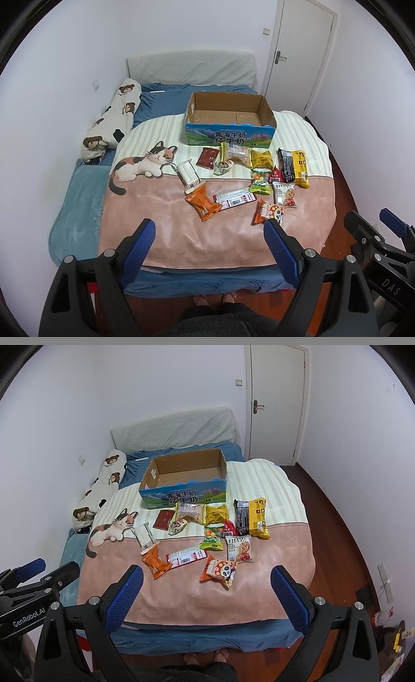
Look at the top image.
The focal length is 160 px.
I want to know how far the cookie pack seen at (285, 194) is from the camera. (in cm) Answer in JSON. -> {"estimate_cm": 50.3}
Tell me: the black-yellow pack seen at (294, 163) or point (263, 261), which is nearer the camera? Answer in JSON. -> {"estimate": "point (263, 261)"}
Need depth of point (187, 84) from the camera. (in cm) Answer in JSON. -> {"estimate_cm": 160.5}
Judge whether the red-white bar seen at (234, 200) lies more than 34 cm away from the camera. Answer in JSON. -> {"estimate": true}
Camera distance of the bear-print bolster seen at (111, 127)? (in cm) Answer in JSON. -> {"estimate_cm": 99.2}
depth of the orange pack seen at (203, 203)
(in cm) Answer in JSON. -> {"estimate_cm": 48.8}
